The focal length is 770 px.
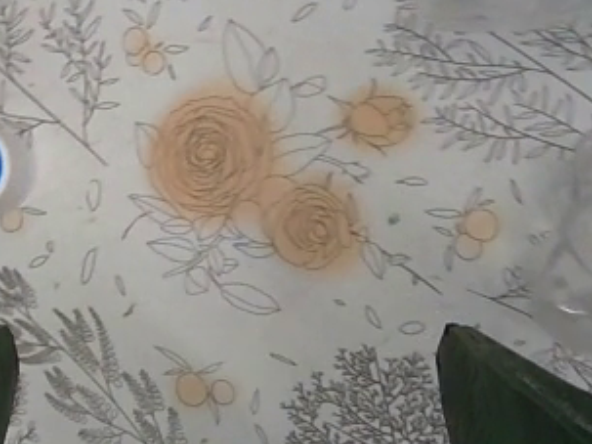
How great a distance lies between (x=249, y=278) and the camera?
0.250 m

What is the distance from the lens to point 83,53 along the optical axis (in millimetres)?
264

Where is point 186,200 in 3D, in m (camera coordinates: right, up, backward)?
(-0.037, 0.007, -0.255)

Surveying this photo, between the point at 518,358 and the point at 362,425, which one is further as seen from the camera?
the point at 362,425

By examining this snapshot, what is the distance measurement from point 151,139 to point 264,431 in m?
0.104

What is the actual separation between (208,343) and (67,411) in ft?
0.190

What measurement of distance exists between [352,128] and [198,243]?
0.205 ft

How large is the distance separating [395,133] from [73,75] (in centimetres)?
11.3

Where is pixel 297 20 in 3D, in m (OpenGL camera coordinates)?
(0.000, 0.065, -0.249)

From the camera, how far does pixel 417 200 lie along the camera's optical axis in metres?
0.240

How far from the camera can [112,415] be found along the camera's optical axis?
0.258 meters

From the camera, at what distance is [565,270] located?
0.186 meters

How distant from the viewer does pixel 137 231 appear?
25.8 centimetres

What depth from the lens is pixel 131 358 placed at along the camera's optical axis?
257mm

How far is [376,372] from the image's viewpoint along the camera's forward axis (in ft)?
0.789

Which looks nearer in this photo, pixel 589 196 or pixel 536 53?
pixel 589 196

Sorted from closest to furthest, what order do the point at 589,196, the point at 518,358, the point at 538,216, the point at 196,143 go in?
the point at 518,358, the point at 589,196, the point at 538,216, the point at 196,143

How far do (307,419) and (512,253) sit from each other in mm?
82

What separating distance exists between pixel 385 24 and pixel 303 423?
12.8 cm

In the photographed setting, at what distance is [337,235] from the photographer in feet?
0.802

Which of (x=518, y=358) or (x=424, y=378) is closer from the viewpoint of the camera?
(x=518, y=358)

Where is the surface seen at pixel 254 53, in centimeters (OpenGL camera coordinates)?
(-1.4, 5.5, -25.2)

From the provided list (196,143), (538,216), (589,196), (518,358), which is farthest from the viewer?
(196,143)
